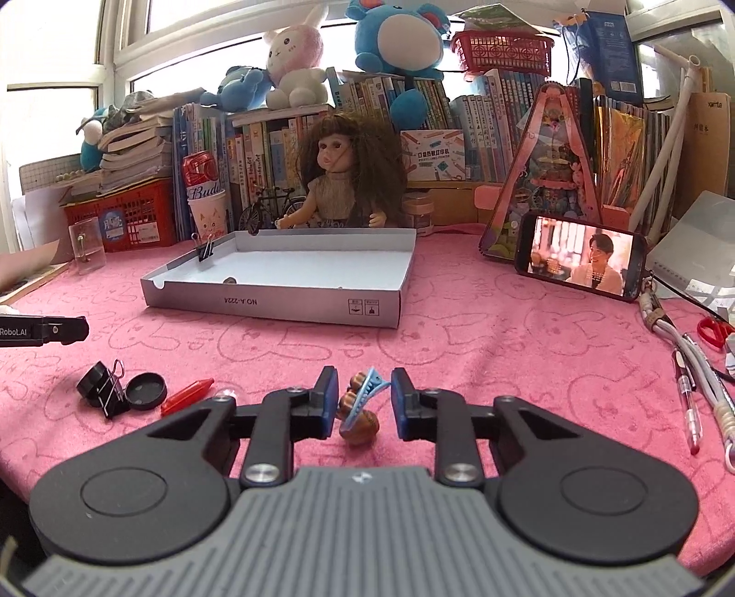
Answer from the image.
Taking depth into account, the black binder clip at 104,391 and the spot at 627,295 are 51.5 cm apart.
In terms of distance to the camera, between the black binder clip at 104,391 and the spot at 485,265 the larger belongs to the spot at 485,265.
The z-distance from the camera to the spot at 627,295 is 31.1 cm.
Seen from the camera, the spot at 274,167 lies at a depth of 66.5 cm.
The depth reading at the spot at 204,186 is 57.3 cm.
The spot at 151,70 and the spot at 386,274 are 99.5 cm apart.
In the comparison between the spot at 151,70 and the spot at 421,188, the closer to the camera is the spot at 421,188.
